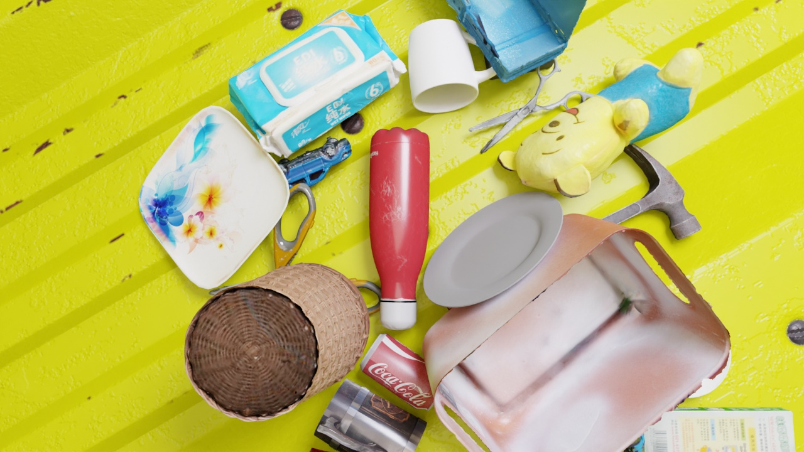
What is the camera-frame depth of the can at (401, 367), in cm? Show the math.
Edges: (365, 354), (433, 402)
Physical span across the view ≈ 9.9 cm
Span in pixels = √((433 - 365)² + (402 - 354)²) = 83 px
Focal length ≈ 580 px
Depth = focal length × physical span / span in pixels = 580 × 9.9 / 83 = 69.2 cm
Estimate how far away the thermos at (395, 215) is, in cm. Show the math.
Edges: (399, 127), (399, 329)
Physical span across the view ≈ 24.4 cm
Span in pixels = 329 - 127 = 202 px
Depth = focal length × physical span / span in pixels = 580 × 24.4 / 202 = 70.1 cm
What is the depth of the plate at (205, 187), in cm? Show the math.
Edges: (161, 245), (261, 146)
Physical span across the view ≈ 17.6 cm
Span in pixels = √((261 - 161)² + (245 - 146)²) = 141 px
Depth = focal length × physical span / span in pixels = 580 × 17.6 / 141 = 72.4 cm
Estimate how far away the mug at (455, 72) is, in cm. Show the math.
Edges: (444, 18), (444, 112)
Physical span across the view ≈ 11.5 cm
Span in pixels = 112 - 18 = 94 px
Depth = focal length × physical span / span in pixels = 580 × 11.5 / 94 = 71.0 cm
